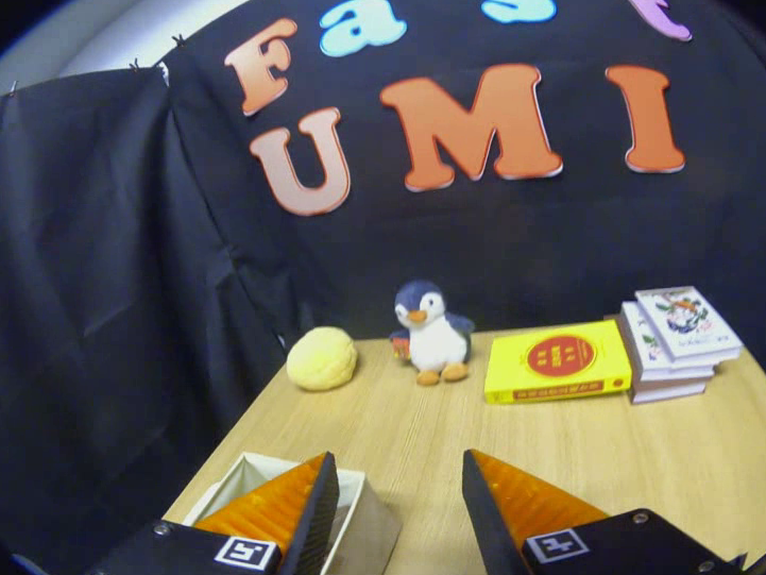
### From this camera angle, which side of the yellow book should you search to find the yellow round plush: right or left?
a. left
b. right
a

### To have a horizontal scan of the image reach the yellow book before the yellow round plush, should it begin at the left or right edge?
a. left
b. right
b

